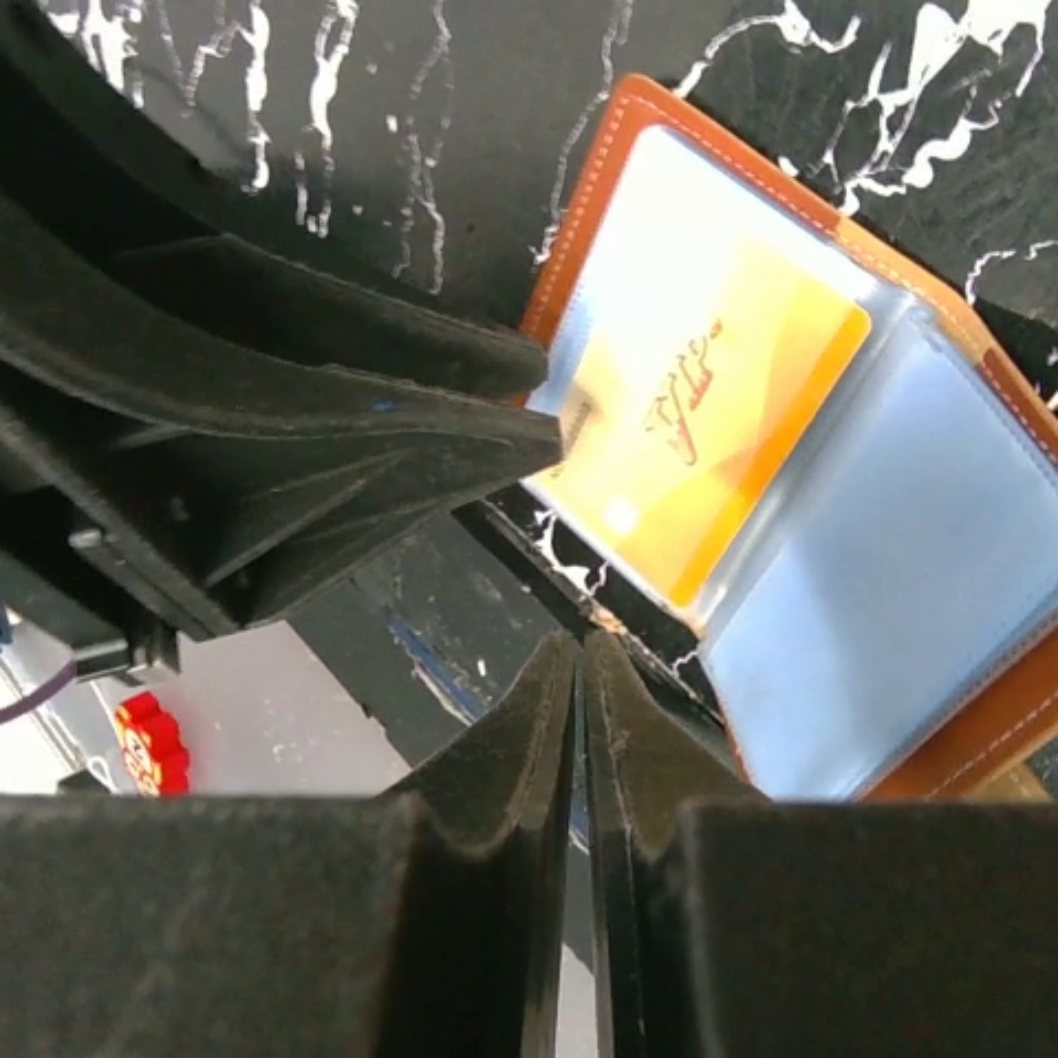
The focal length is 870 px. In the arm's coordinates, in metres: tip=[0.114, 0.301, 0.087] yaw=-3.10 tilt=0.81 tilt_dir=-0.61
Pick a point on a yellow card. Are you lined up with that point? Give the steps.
Yellow card: pixel (682, 424)
Going straight down, the gripper lands at: (755, 545)
Error right in the image ≈ -0.020 m
Error up in the image ≈ 0.024 m
Image right, in the arm's axes = (cos(yaw), sin(yaw)) = (cos(-3.10), sin(-3.10)) = (-0.999, -0.042)
Image up, in the arm's axes = (-sin(yaw), cos(yaw)) = (0.042, -0.999)
Move = error right × image right + error up × image up = -0.020 × (-0.999, -0.042) + 0.024 × (0.042, -0.999) = (0.021, -0.023) m
New position = tip + move = (0.114, 0.301) + (0.021, -0.023) = (0.135, 0.278) m
Length of the move = √(0.021² + (-0.023)²) = 0.031 m
Lined up (within 0.02 m)? 0.031 ≥ 0.02, so no
